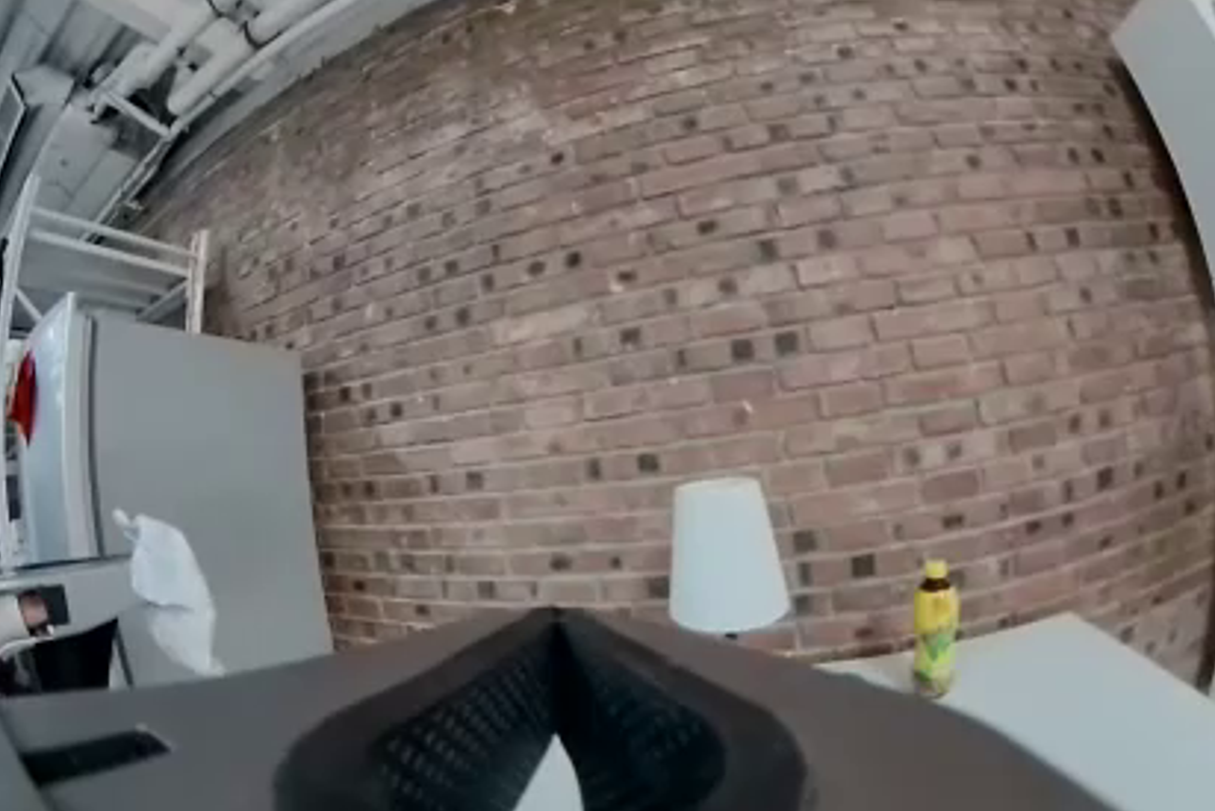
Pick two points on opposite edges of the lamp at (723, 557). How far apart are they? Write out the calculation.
Physical size ≈ 13.0 cm
Opposite edges: (673, 557), (777, 557)
Size in the image = 777 − 673 = 104 px
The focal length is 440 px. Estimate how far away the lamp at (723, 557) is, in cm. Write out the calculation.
Depth = focal length × physical size ÷ size in the image = 440 × 13.0 ÷ 104 = 55.0 cm
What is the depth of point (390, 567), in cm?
95.9
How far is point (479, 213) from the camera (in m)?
0.952
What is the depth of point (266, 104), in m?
1.308
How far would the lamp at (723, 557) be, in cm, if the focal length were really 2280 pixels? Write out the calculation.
Depth = focal length × physical size ÷ size in the image = 2280 × 13.0 ÷ 104 = 285.0 cm
